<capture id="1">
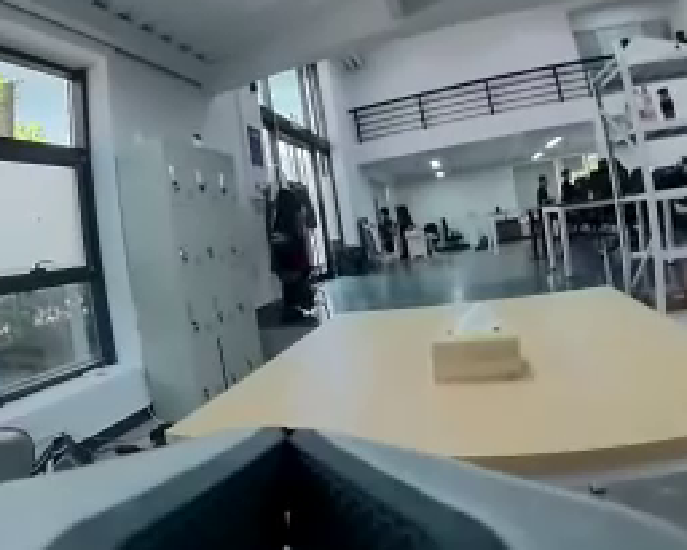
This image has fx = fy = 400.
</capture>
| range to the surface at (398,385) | 80 cm. |
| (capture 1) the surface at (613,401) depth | 58 cm. |
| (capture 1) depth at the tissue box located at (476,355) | 72 cm. |
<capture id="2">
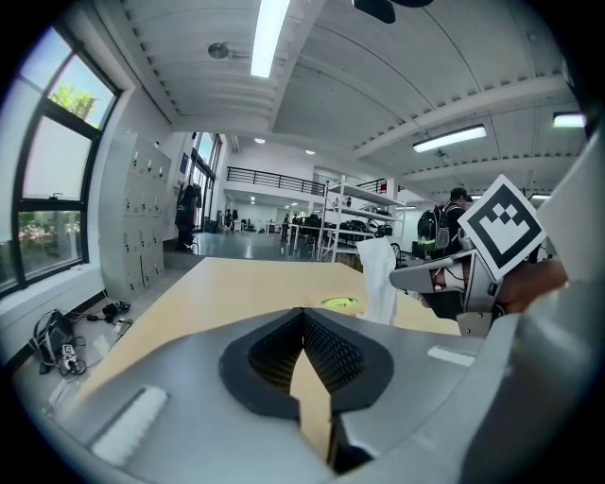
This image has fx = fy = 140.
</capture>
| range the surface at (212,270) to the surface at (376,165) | 388 cm. |
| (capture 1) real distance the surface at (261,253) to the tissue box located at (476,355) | 355 cm. |
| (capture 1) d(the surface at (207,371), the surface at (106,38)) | 230 cm. |
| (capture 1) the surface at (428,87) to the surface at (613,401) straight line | 494 cm. |
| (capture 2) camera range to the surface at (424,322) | 34 cm. |
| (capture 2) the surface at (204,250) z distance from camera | 254 cm. |
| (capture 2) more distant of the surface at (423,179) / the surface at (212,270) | The surface at (423,179). |
